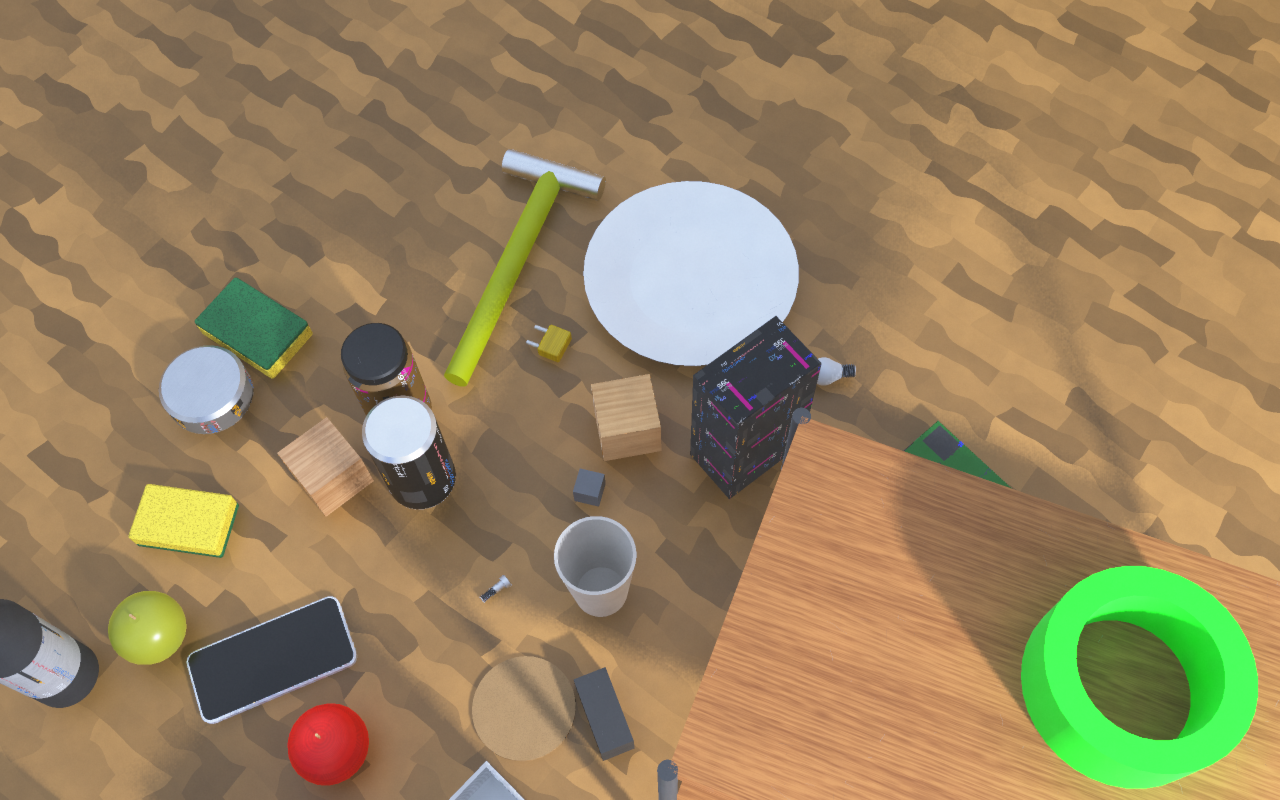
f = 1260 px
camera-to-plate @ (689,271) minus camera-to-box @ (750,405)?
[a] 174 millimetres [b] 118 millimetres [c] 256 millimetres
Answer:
c
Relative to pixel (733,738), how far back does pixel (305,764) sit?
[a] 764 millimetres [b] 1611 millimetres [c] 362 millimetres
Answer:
c
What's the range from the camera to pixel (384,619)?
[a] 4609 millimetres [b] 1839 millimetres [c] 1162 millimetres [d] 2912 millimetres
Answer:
c
